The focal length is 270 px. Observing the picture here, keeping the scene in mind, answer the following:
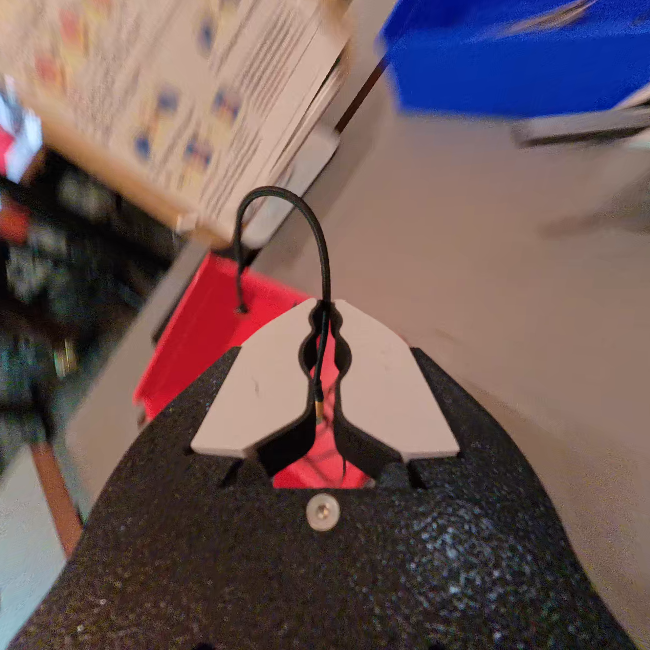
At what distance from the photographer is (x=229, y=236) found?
0.352m

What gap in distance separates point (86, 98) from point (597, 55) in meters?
0.489

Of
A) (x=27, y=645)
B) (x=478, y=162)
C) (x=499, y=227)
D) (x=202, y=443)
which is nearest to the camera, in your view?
(x=27, y=645)

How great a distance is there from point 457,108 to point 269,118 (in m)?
0.261

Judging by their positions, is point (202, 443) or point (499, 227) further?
point (499, 227)

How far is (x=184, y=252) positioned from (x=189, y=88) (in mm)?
313

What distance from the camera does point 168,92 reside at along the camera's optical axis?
28.9cm

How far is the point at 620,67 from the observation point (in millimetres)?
258

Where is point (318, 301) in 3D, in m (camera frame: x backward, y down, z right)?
(-0.126, -0.011, -0.003)

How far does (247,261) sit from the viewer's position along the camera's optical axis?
0.482 metres

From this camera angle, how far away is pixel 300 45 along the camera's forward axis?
33.2 cm

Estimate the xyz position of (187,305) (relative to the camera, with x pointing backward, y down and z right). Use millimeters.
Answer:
(-367, -27, -185)

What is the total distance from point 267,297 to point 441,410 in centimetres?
37.0

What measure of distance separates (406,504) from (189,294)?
378 mm

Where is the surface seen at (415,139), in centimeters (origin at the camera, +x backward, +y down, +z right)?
(-40.7, -27.7, 13.6)

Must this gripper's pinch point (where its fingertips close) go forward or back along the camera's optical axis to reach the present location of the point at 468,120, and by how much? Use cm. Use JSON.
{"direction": "forward", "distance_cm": 23.9}

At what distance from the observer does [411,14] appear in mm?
366

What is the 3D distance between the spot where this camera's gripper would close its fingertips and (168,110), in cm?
31.5

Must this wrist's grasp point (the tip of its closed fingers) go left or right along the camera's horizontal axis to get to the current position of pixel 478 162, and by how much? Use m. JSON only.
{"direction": "right", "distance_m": 0.204}

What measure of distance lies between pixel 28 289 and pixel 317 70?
7.902ft

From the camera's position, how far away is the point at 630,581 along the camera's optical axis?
0.727 ft

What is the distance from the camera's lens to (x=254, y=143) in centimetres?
33.9

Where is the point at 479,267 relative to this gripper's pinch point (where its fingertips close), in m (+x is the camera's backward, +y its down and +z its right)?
(-0.186, -0.059, 0.187)

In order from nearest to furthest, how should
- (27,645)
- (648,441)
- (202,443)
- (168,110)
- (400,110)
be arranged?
1. (27,645)
2. (202,443)
3. (648,441)
4. (168,110)
5. (400,110)

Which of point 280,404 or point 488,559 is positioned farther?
point 280,404

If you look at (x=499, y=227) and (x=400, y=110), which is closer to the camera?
(x=499, y=227)

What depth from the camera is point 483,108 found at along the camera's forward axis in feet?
1.188
